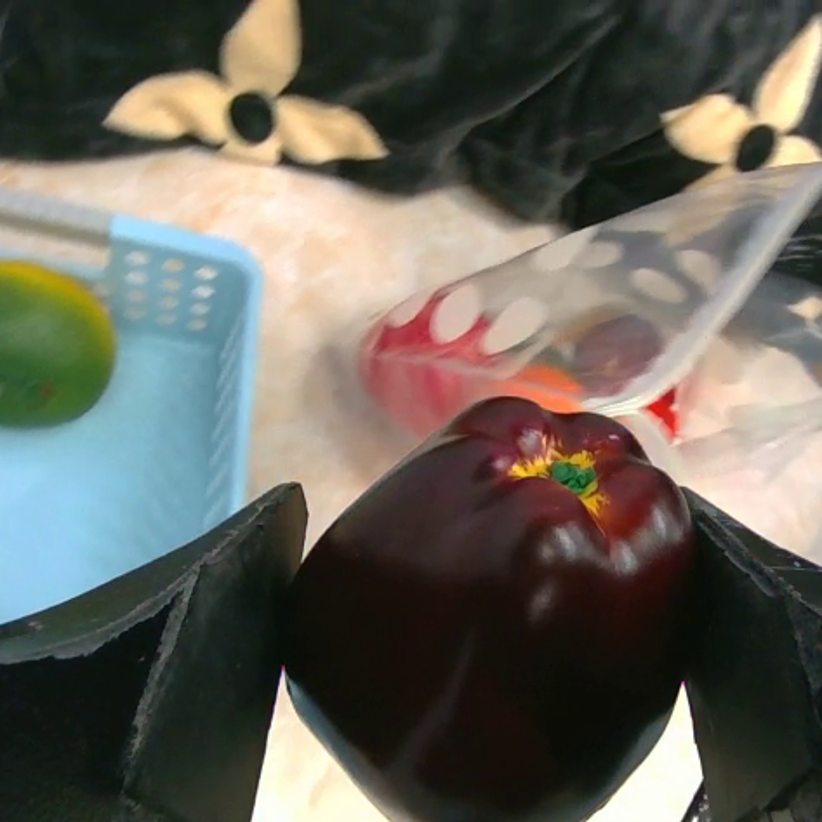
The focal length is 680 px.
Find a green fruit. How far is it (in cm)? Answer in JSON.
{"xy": [13, 338], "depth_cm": 27.4}
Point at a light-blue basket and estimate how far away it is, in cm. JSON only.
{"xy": [28, 517], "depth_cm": 30.8}
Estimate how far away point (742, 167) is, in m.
0.479
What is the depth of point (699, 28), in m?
0.432
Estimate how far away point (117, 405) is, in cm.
34.1
